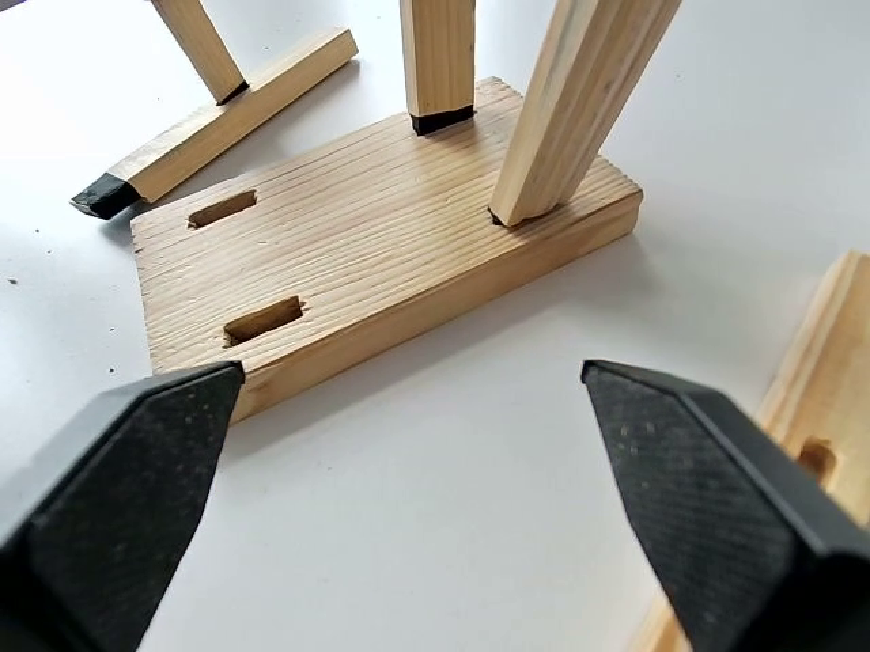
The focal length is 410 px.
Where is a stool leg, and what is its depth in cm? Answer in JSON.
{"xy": [192, 37], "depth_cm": 24.3}
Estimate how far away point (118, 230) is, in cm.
26.4
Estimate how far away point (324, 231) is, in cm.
20.4
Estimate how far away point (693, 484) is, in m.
0.062
